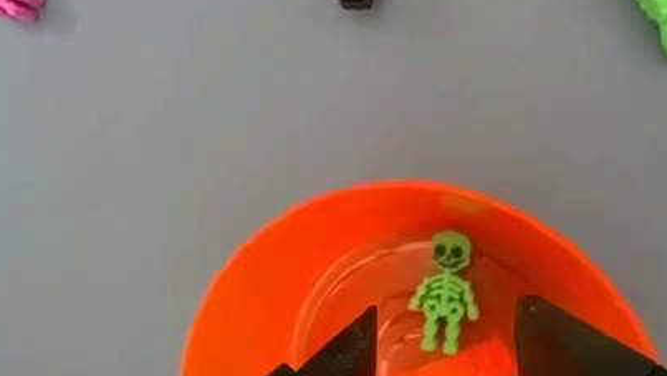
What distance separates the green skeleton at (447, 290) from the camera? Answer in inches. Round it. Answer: ~6 inches
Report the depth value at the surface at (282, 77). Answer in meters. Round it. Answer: ~0.18 meters
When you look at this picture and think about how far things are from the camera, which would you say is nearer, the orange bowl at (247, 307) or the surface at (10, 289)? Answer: The orange bowl at (247, 307)
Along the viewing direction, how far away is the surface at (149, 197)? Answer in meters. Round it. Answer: ~0.20 meters
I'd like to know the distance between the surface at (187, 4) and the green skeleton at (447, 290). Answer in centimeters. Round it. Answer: ~13 centimeters
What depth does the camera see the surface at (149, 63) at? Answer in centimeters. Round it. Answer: ~20 centimeters
